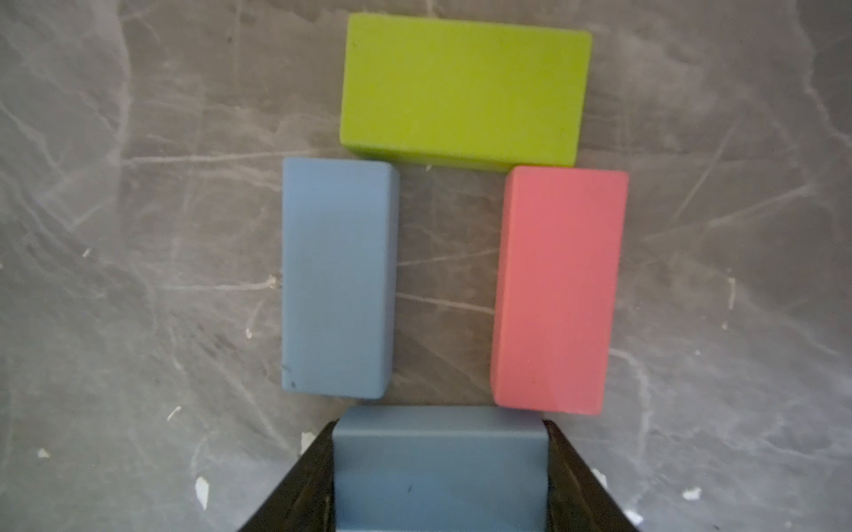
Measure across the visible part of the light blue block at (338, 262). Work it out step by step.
Actual size ≈ 5.7 cm
Endpoints: (335, 396), (341, 159)
Size in pixels = √((341 − 335)² + (396 − 159)²) = 237 px
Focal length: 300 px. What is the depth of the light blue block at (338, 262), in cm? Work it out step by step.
Depth = focal length × actual size / size in pixels = 300 × 5.7 / 237 = 7.2 cm
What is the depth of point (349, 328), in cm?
7.9
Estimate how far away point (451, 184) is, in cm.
8.6
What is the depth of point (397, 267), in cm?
8.9
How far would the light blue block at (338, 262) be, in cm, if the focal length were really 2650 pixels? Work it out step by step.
Depth = focal length × actual size / size in pixels = 2650 × 5.7 / 237 = 63.7 cm
